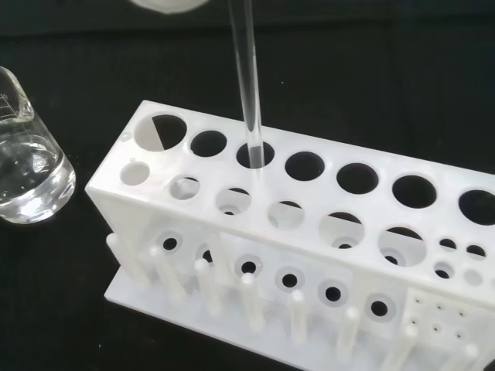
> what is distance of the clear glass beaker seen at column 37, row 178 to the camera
33.0 cm
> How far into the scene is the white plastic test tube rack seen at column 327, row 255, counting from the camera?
22.1 cm
